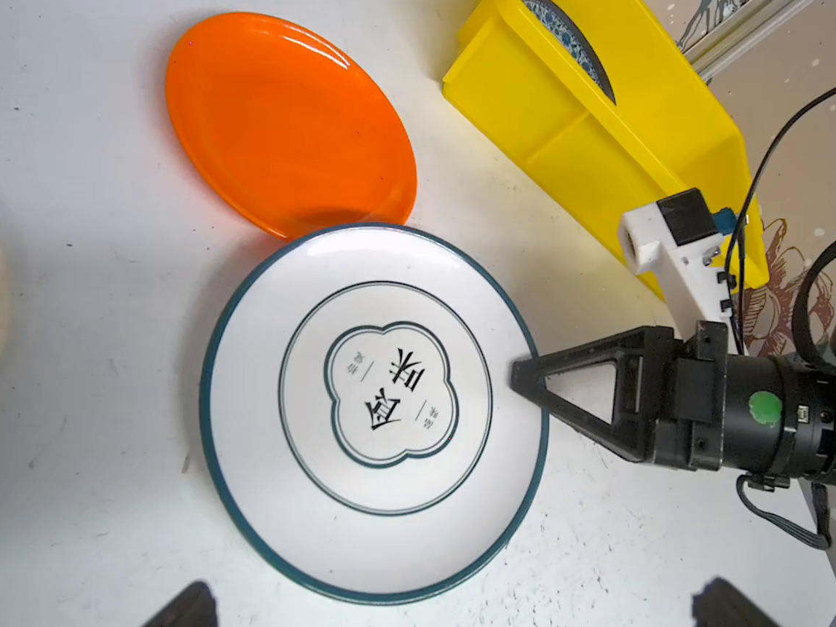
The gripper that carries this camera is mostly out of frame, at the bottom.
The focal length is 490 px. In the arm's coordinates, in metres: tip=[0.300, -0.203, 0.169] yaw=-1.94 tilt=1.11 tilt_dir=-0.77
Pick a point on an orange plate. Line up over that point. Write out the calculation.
Orange plate: at (290, 131)
Going straight down, the gripper lands at: (220, 607)
Gap right in the image ≈ -0.015 m, after correcting for the viewing angle (in raw pixels, the point is right of the landing spot)
Gap up in the image ≈ 0.241 m
Image right, in the arm's axes = (cos(yaw), sin(yaw)) = (cos(-1.94), sin(-1.94)) = (-0.361, -0.933)
Image up, in the arm's axes = (-sin(yaw), cos(yaw)) = (0.933, -0.361)
Move = gap right · image right + gap up · image up = -0.015 · (-0.361, -0.933) + 0.241 · (0.933, -0.361) = (0.230, -0.073) m
New position = tip + move = (0.300, -0.203) + (0.230, -0.073) = (0.530, -0.276) m
Length of the move = √(0.230² + (-0.073)²) = 0.241 m
Already lined up (within 0.02 m)? 0.241 ≥ 0.02, so no
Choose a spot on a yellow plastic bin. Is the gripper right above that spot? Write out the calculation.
Yellow plastic bin: at (611, 156)
Going straight down, the gripper lands at: (220, 607)
Gap right in the image ≈ 0.223 m
Gap up in the image ≈ 0.316 m
Image right, in the arm's axes = (cos(yaw), sin(yaw)) = (cos(-1.94), sin(-1.94)) = (-0.361, -0.933)
Image up, in the arm's axes = (-sin(yaw), cos(yaw)) = (0.933, -0.361)
Move = gap right · image right + gap up · image up = 0.223 · (-0.361, -0.933) + 0.316 · (0.933, -0.361) = (0.214, -0.322) m
New position = tip + move = (0.300, -0.203) + (0.214, -0.322) = (0.514, -0.525) m
Length of the move = √(0.214² + (-0.322)²) = 0.387 m
Lined up (within 0.02 m)? 0.387 ≥ 0.02, so no
